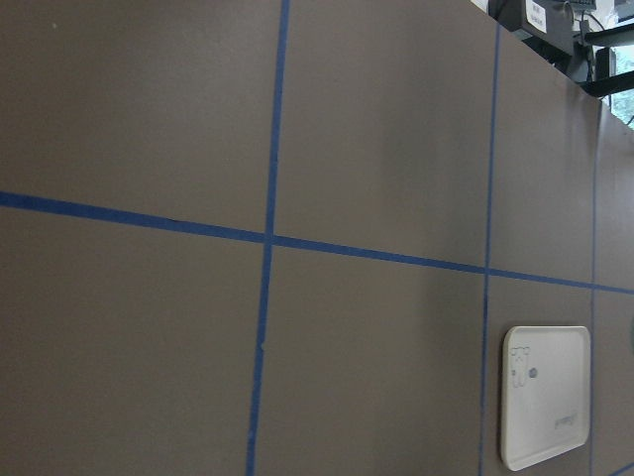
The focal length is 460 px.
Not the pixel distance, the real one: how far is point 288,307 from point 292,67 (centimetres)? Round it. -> 25 cm
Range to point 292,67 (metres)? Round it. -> 0.48 m
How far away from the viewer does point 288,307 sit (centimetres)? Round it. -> 48 cm
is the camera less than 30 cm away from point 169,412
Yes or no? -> No
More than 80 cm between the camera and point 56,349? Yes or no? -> No
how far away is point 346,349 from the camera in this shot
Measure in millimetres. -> 530 mm
